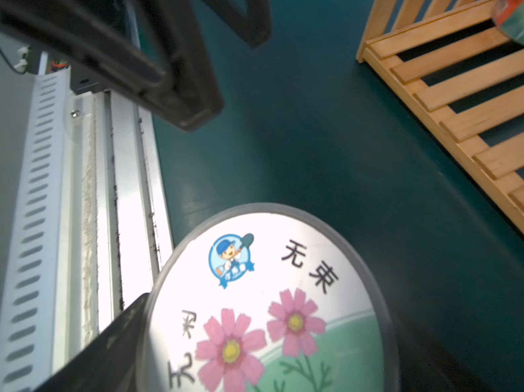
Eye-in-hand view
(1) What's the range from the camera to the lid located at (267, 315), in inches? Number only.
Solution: 3.0
